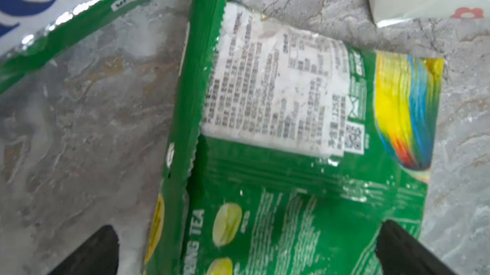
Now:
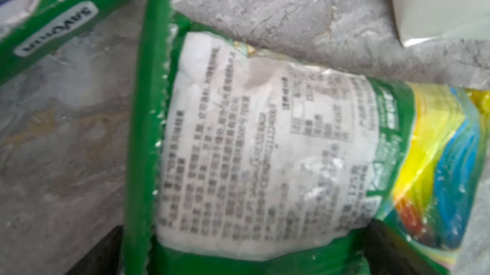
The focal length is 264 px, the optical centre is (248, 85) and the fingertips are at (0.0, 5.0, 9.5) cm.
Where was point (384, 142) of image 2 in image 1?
[354, 82]
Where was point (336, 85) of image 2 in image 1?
[321, 43]
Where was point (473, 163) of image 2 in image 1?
[422, 104]
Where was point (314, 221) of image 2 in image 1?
[306, 128]
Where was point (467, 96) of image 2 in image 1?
[422, 62]
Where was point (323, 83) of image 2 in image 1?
[312, 41]
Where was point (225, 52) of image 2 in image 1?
[246, 16]
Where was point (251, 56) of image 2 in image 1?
[263, 20]
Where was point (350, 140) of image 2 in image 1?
[329, 76]
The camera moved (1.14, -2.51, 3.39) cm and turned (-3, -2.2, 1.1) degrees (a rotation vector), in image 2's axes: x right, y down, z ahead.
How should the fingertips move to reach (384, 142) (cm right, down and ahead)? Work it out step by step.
Same point in image 1: (354, 82)
Lens distortion: small
Corrected for the turn = (354, 82) rotated by (3, 2.2, -1.1) degrees = (366, 66)
Disparity in y = 66 − 142 = -76 px
Pixels from centre = 66 − 85 = -19 px
Depth = (focal length × move down − pixels from centre × move ahead) / disparity = (264 × (-2.51) − (-19) × 3.39) / (-76) = (-662.64 − (-64.41)) / (-76) = -598.23 / (-76) = 7.9 cm
Right of the camera = (x − centre x) × depth / focal length = (384 − 248) × 7.9 / 264 = 4.1 cm
Down from the camera = (y − centre y) × depth / focal length = (142 − 85) × 7.9 / 264 = 1.7 cm
From the fingertips = (right, down, depth) − fingertips = (4.1, 1.7, 7.9) − (0.0, 5.0, 9.5) = (4.1, -3.3, -1.6) cm
Between the fingers? no
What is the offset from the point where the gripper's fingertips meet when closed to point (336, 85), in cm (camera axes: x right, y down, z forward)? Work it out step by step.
Same point in image 1: (321, 43)
Lens distortion: small, but non-square pixels can throw off triangulation
Depth ≈ 8.4 cm
Right of the camera = (x − centre x) × depth / focal length = (336 − 248) × 8.4 / 264 = 2.8 cm
Down from the camera = (y − centre y) × depth / focal length = (85 − 85) × 8.4 / 264 = 0.0 cm
From the fingertips = (right, down, depth) − fingertips = (2.8, 0.0, 8.4) − (0.0, 5.0, 9.5) = (2.8, -5.0, -1.1) cm
Between the fingers? no
